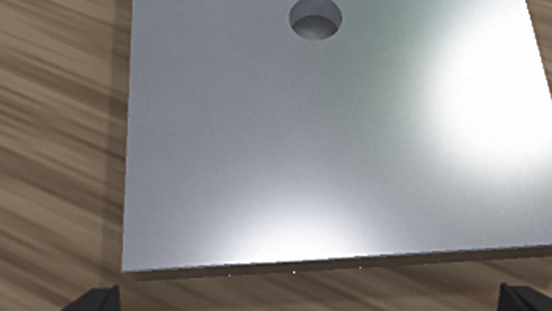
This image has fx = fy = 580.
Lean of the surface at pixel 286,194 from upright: 90°
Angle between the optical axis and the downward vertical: 21°
